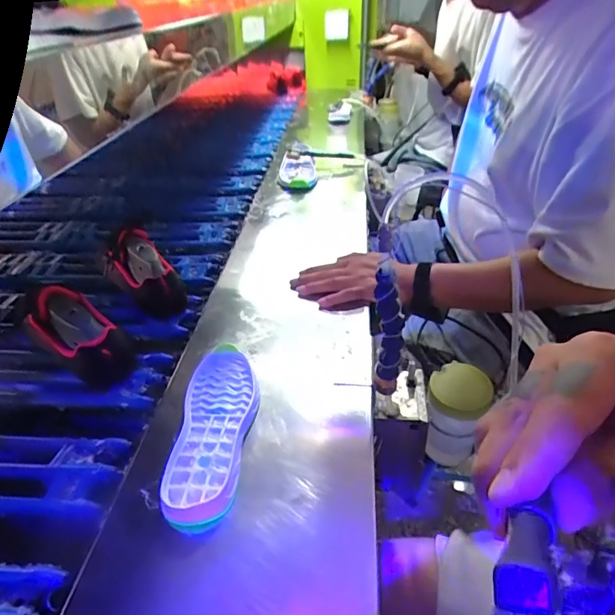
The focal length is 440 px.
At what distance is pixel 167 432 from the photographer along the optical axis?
0.475m

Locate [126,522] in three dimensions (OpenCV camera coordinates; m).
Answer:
(-0.161, 0.191, 0.392)

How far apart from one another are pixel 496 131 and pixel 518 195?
5.55 inches

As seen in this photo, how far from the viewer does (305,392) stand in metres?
0.501

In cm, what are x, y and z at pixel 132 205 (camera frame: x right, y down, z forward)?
(-42.8, -25.0, 107.8)

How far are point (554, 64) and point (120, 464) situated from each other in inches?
28.57

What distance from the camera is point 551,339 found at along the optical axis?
738 millimetres

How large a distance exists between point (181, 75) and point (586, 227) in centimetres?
121.1

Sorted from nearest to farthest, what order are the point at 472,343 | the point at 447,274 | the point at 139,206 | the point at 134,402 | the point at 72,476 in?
the point at 72,476 → the point at 134,402 → the point at 447,274 → the point at 472,343 → the point at 139,206

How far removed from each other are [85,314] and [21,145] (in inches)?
41.37

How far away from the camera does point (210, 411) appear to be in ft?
1.581

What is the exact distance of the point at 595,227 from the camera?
529 mm

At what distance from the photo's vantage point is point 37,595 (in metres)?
0.384

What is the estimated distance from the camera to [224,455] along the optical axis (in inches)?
16.96

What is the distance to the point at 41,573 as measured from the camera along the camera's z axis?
397 mm

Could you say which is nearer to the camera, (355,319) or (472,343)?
(355,319)

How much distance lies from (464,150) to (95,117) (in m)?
1.304

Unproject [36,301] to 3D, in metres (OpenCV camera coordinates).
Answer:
(-0.347, -0.007, 0.564)

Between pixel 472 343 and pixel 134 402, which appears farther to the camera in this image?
pixel 472 343

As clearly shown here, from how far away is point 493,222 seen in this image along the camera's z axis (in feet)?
2.337

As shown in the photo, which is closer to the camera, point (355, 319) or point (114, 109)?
point (355, 319)

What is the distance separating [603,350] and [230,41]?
2.113 metres

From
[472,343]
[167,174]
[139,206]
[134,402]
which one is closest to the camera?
[134,402]
